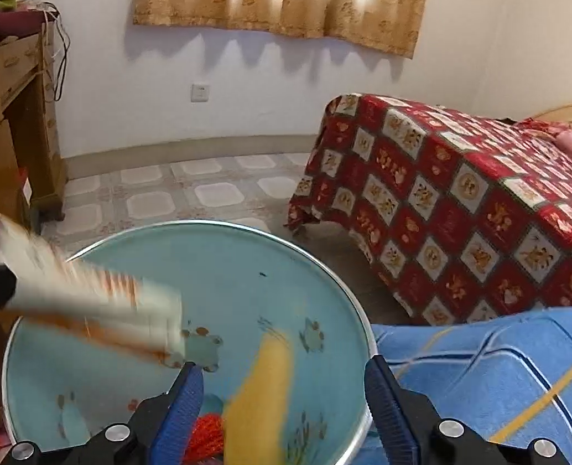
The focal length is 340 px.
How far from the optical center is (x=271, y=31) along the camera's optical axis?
137.8 cm

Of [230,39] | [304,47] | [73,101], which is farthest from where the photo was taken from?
[304,47]

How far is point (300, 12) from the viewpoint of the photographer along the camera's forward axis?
4.537 feet

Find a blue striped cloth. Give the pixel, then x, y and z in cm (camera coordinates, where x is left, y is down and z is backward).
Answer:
(534, 359), at (-17.4, 8.1, -17.9)

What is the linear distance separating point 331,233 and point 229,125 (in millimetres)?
817

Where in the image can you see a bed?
[506, 204]

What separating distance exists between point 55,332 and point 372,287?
40.30 inches

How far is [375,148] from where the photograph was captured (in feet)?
2.834

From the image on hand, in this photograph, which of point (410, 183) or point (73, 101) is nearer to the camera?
point (410, 183)

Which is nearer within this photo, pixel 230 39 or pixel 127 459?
pixel 127 459

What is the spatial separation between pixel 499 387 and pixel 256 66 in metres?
1.678

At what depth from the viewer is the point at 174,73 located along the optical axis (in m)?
1.386

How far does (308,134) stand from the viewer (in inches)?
76.46

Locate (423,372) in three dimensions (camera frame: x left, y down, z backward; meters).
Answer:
(-0.115, 0.112, -0.249)

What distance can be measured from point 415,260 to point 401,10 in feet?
5.270

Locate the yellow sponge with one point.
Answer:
[261,425]

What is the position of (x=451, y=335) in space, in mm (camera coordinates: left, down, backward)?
(-157, 92, -284)

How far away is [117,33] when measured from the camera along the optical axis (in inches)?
44.76

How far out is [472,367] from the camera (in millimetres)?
202

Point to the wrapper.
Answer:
(93, 298)

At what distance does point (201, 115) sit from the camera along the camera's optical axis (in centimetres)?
158.1

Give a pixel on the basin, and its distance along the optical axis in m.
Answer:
[187, 259], 0.269 m
